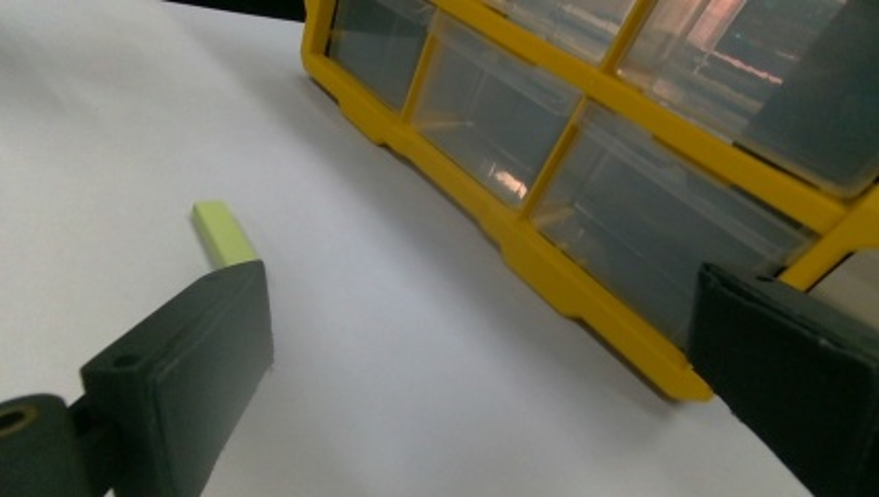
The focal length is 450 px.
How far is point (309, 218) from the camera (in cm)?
24.8
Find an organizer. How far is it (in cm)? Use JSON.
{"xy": [618, 191], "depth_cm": 23.7}
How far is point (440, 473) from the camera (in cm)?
16.2
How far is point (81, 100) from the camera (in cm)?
25.7
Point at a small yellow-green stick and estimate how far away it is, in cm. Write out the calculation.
Position in the image: (220, 232)
Opposite edges: (203, 243), (238, 225)
Span in the image = √((238 - 203)² + (243 - 225)²) = 39 px
Real span ≈ 1.7 cm
Depth = focal length · real span / span in the image = 450 · 1.7 / 39 = 19.6 cm
